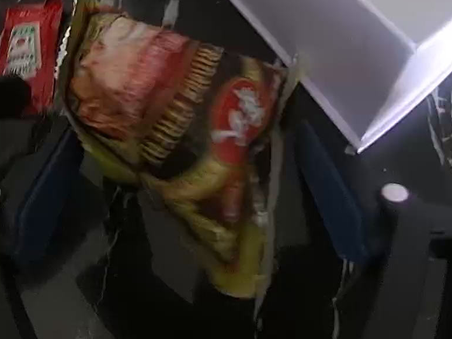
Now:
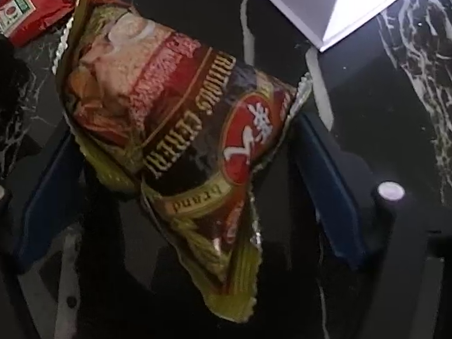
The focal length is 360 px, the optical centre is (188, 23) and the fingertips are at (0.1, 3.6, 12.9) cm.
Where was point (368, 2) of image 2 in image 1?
[419, 88]
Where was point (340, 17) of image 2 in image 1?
[386, 115]
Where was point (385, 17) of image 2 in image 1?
[435, 98]
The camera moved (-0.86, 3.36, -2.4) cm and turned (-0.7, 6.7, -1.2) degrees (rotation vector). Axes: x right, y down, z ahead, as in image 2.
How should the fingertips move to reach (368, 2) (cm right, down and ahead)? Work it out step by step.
In image 1: (419, 88)
Lens distortion: too large to triangulate
Estimated depth ≈ 14.2 cm
Right of the camera ≈ 7.8 cm
Down from the camera ≈ -0.9 cm
From the fingertips = (right, down, depth) - fingertips = (7.8, -0.9, 14.2) - (0.1, 3.6, 12.9) = (7.7, -4.5, 1.3) cm
Between the fingers? no
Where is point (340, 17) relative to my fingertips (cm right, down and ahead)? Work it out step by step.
In image 1: (386, 115)
Lens distortion: too large to triangulate
Estimated depth ≈ 13.5 cm
Right of the camera ≈ 6.1 cm
Down from the camera ≈ -0.3 cm
From the fingertips = (right, down, depth) - fingertips = (6.1, -0.3, 13.5) - (0.1, 3.6, 12.9) = (6.0, -3.9, 0.6) cm
Between the fingers? no
